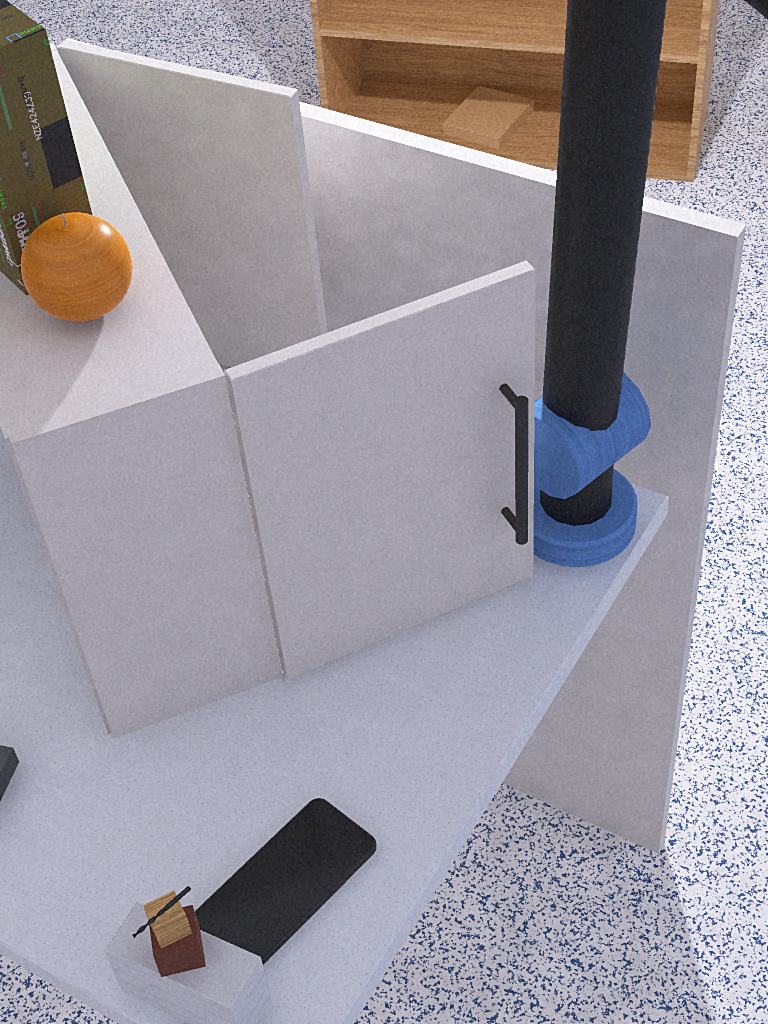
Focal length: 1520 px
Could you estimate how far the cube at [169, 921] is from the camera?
3.5 ft
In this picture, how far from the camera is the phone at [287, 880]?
4.0 ft
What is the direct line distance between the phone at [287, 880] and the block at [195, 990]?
0.5 ft
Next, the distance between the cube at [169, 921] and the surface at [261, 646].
1.0 ft
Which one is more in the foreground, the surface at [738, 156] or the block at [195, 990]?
the block at [195, 990]
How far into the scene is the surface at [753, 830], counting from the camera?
7.0 ft
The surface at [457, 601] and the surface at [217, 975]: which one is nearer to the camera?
the surface at [217, 975]
